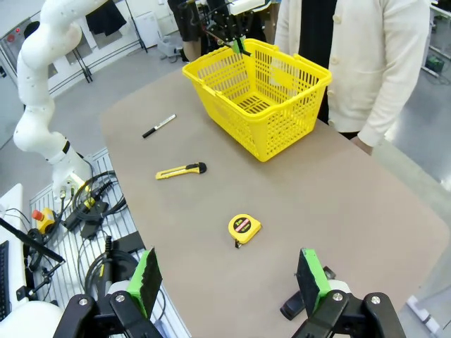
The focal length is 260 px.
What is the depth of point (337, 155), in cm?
62.2
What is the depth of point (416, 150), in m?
1.626
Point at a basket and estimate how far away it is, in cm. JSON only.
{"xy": [263, 96], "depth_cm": 81.6}
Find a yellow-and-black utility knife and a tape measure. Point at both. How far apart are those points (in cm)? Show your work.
Yellow-and-black utility knife: at (198, 168), depth ≈ 67.6 cm
Tape measure: at (243, 225), depth ≈ 53.5 cm
Difference across the image ≈ 16.6 cm
Depth difference = 67.6 − 53.5 = 14.1 cm
Distance = √(difference across the image² + depth difference²) = √(16.6² + 14.1²) = 21.8 cm
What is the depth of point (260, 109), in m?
0.788
